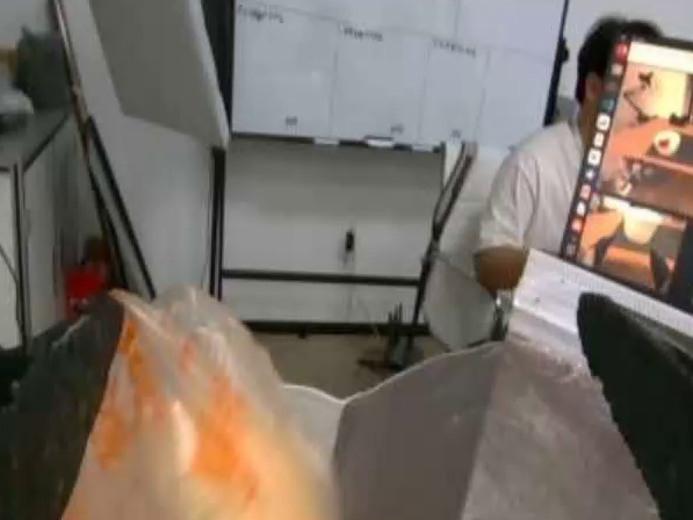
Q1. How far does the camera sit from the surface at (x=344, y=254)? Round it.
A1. approx. 3.1 metres

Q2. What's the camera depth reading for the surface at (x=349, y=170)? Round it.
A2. approx. 3.0 metres

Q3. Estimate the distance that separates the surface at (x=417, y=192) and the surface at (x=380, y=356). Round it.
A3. approx. 0.7 metres

